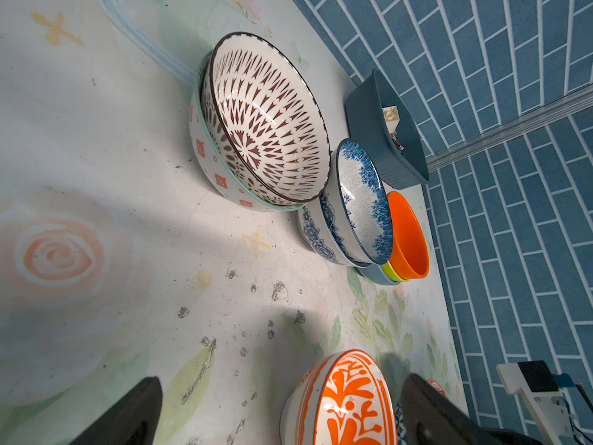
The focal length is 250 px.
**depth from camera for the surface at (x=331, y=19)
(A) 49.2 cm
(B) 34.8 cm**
(A) 49.2 cm

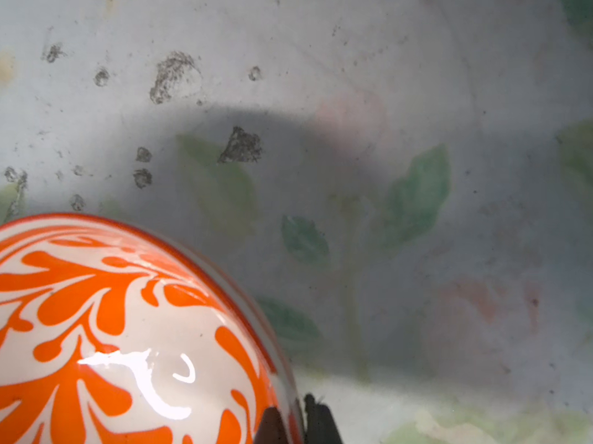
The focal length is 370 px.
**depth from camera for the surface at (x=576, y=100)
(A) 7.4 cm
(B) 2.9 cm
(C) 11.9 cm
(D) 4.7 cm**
(C) 11.9 cm

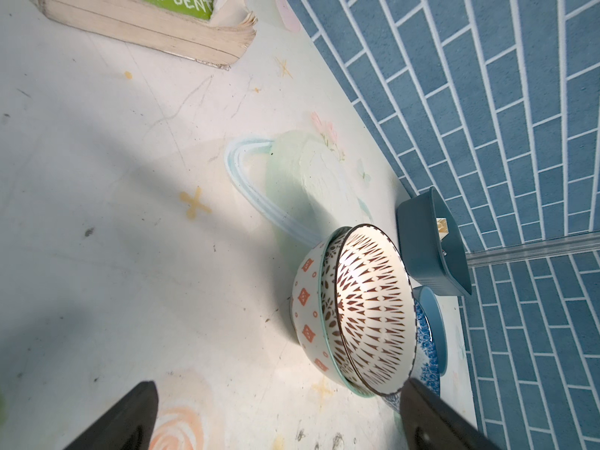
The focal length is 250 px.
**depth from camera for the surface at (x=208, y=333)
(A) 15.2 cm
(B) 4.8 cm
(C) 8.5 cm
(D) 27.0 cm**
(A) 15.2 cm

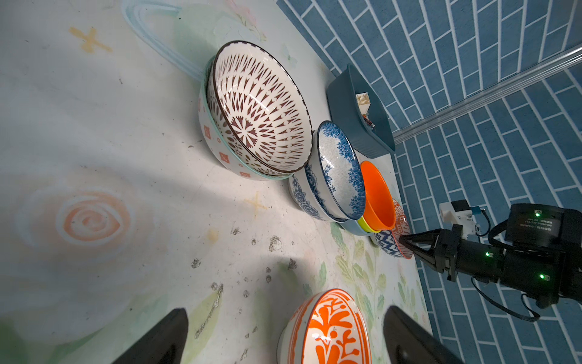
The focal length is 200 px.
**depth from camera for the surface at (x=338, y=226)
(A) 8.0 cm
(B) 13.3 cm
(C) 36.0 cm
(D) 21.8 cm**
(C) 36.0 cm

